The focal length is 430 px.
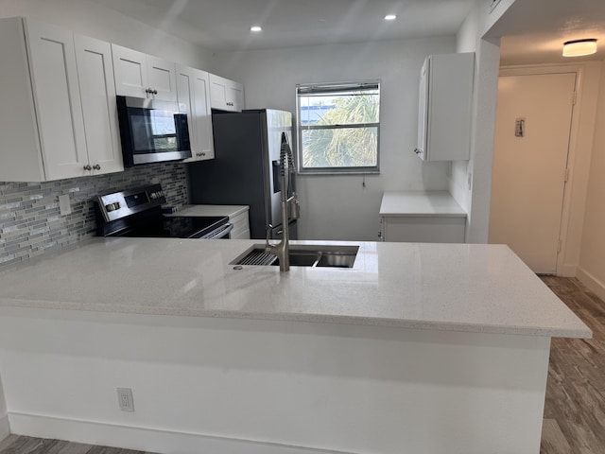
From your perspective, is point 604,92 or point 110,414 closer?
point 110,414

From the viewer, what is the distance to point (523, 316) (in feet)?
4.78

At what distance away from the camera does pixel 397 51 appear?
14.4 feet

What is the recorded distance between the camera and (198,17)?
3.34 m

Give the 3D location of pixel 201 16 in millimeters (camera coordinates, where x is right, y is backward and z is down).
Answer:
(-770, -3314, -1610)

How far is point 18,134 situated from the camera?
2.07 m

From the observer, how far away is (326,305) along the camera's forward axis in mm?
1581

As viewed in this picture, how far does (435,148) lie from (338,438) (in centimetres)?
227

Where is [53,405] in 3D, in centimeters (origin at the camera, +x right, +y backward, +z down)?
(-124, -216, 89)

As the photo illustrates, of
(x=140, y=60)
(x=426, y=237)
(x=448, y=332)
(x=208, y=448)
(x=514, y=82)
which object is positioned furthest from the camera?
(x=514, y=82)

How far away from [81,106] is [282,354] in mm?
1697

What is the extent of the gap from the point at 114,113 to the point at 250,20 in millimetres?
1462

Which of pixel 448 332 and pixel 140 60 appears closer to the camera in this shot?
pixel 448 332

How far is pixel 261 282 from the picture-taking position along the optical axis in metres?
1.85

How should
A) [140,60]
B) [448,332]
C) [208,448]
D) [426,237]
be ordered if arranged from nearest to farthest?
1. [448,332]
2. [208,448]
3. [140,60]
4. [426,237]

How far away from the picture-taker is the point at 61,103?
220 centimetres

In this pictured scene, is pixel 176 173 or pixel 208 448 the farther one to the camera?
pixel 176 173

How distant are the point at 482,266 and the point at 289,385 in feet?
3.34

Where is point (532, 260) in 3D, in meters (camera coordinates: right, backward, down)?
(2.45, -4.60, 0.36)

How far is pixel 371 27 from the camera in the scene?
3828 millimetres

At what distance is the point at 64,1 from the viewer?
104 inches

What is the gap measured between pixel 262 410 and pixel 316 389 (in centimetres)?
28

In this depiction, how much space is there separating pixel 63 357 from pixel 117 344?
1.01 ft
